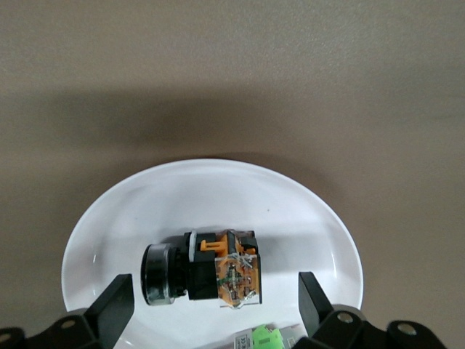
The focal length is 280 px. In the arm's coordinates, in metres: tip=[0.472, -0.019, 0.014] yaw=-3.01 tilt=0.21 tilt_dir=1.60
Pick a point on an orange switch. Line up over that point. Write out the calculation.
Orange switch: pixel (211, 267)
Spot straight below the gripper: (215, 278)
Error right in the picture ~ -0.001 m
Error up in the picture ~ 0.013 m
Picture right, in the arm's axes = (cos(yaw), sin(yaw)) = (cos(-3.01), sin(-3.01)) = (-0.991, -0.131)
Picture up, in the arm's axes = (-sin(yaw), cos(yaw)) = (0.131, -0.991)
Move = error right * picture right + error up * picture up = -0.001 * (-0.991, -0.131) + 0.013 * (0.131, -0.991) = (0.003, -0.013) m
New position = tip + move = (0.472, -0.019) + (0.003, -0.013) = (0.475, -0.032) m
Distance to move = sqrt(0.003**2 + (-0.013)**2) = 0.013 m
Lined up already (within 0.02 m)? 0.013 < 0.02, so yes
